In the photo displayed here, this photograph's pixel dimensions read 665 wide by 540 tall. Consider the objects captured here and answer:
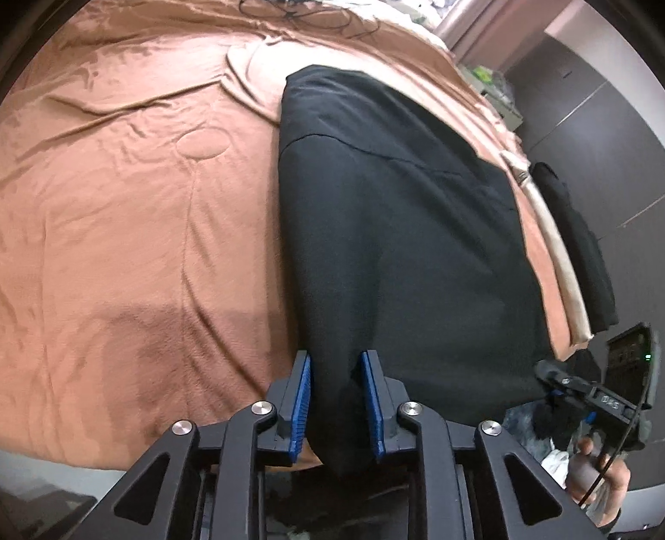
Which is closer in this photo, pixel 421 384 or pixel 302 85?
pixel 421 384

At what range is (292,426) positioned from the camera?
67mm

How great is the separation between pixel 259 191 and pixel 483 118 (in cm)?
65.9

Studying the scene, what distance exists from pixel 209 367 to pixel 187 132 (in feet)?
0.751

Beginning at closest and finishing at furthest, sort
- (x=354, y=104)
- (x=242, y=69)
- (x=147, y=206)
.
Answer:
(x=147, y=206) → (x=354, y=104) → (x=242, y=69)

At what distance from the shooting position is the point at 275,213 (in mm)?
211

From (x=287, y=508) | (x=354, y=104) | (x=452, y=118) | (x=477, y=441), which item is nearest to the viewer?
(x=477, y=441)

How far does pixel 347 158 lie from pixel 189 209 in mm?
126

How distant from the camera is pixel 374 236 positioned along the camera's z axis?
0.156 metres

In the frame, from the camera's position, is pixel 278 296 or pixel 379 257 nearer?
pixel 379 257

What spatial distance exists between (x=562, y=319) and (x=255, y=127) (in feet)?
1.694

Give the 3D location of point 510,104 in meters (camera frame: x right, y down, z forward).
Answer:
(1.093, -1.061, 1.135)

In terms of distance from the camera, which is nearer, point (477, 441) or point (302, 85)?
point (477, 441)

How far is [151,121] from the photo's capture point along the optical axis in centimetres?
21.0

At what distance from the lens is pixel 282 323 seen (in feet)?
0.577

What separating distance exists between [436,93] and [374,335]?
2.035 feet

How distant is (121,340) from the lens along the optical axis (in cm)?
12.7

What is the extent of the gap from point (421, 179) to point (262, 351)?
17.0 cm

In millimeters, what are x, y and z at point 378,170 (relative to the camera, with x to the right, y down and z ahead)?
(33, -72, 181)

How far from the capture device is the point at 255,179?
0.719 feet

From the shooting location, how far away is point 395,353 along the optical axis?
134 millimetres

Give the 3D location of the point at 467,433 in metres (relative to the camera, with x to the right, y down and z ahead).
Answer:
(0.042, 0.050, 0.063)

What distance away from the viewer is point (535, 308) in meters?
0.207
